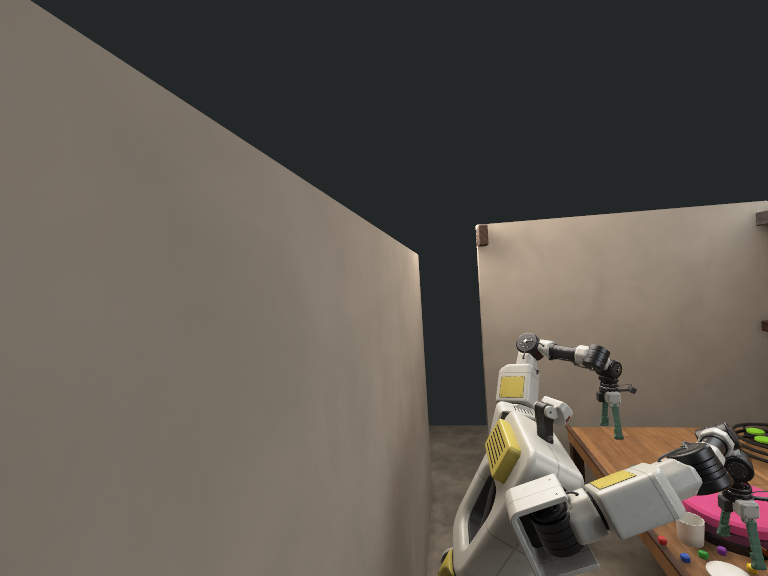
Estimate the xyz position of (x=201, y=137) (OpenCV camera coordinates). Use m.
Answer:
(-0.192, -0.158, 0.402)

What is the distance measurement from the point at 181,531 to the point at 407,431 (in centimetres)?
168.9

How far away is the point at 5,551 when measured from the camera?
0.209 m

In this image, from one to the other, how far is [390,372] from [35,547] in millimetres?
1323

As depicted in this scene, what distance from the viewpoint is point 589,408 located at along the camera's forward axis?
3026 millimetres

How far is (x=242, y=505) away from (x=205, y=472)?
9.1cm

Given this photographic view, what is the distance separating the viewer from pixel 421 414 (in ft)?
9.033

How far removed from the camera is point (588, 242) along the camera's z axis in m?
2.984

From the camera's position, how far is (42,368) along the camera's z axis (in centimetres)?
23.3

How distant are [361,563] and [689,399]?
309.7cm

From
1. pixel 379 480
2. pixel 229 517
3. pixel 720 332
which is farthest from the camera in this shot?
pixel 720 332

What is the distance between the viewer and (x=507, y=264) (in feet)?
10.138

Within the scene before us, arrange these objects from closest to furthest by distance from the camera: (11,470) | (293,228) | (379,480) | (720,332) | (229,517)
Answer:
1. (11,470)
2. (229,517)
3. (293,228)
4. (379,480)
5. (720,332)

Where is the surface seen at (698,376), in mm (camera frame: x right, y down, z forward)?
(2376, 669, 2890)

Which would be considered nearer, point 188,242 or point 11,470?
point 11,470

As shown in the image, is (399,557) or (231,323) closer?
(231,323)

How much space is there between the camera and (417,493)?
2.205 meters

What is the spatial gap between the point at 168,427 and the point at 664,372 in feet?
11.580

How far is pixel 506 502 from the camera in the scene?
1023mm

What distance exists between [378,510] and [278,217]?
3.191 feet

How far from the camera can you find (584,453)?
2326 mm

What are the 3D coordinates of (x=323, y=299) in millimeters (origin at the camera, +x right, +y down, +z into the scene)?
(-120, 23, 761)

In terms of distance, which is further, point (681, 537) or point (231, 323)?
point (681, 537)
